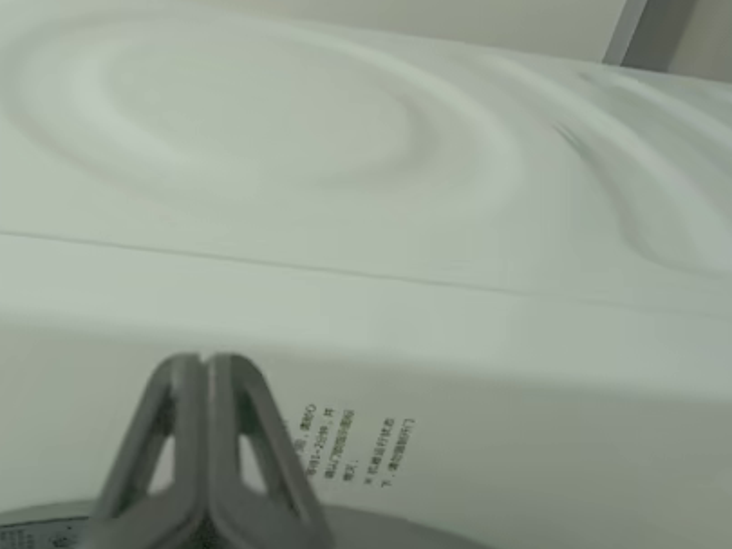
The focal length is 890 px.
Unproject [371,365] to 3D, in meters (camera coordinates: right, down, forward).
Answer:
(0.001, 0.029, 0.282)

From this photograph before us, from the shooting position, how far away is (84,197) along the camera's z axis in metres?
0.320

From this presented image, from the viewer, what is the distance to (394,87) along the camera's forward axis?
585 mm

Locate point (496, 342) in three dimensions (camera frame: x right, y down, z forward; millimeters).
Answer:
(40, 22, 297)

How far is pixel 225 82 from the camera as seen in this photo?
1.663 feet

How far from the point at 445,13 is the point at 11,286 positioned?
687 mm

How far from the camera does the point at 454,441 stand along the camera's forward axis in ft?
0.983

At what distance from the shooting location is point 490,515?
317 millimetres

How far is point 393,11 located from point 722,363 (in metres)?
0.613

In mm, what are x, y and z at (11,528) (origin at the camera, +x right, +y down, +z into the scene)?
(-118, 85, 275)

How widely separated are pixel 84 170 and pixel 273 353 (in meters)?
0.128

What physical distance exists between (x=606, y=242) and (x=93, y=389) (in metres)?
0.231

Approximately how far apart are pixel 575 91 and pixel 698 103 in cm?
10.9

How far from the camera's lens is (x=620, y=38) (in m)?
0.923

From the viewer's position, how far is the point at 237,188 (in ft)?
1.184

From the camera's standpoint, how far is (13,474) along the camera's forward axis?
27.6cm

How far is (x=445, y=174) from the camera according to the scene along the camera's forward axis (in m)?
0.439

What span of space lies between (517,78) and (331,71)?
0.162 meters
